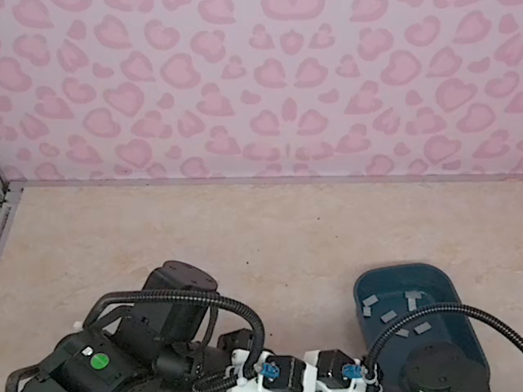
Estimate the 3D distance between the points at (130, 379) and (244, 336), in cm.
14.6
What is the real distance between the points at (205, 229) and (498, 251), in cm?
54.8
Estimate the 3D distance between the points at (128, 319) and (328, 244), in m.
0.628
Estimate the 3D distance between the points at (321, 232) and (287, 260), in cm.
9.4
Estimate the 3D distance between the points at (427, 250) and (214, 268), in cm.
39.4
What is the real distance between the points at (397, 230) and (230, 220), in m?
0.319
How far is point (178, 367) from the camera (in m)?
0.587
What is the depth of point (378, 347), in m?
0.587
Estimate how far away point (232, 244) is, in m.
1.136
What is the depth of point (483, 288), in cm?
107.0
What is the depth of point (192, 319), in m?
0.569
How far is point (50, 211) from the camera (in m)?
1.199
